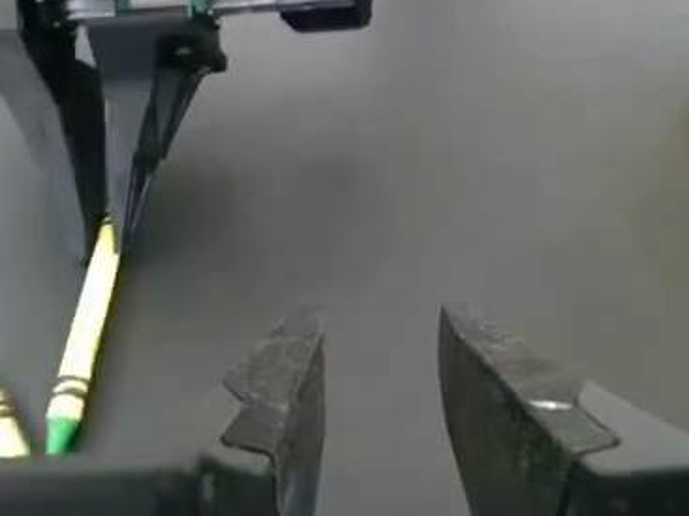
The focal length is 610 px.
1. What distance separates the spot at pixel (368, 55) from the camera?
0.265 metres
2. What's the camera's distance to the spot at pixel (365, 134)?
0.235 metres
3. How far away from the viewer does the spot at pixel (673, 396) sit?
0.166 metres
4. Need depth of the spot at pixel (346, 132) from the camera.
0.236 metres
5. Is the spot at pixel (596, 366) in excess of 0.4 metres from the lens?
no
6. Could you estimate how far the spot at pixel (455, 242) is from the camera?
0.201 metres
7. Are the camera and the spot at pixel (134, 47) separated by more than 0.3 metres?
no
8. how far between the spot at pixel (596, 366) and the spot at pixel (346, 132)
0.122 metres
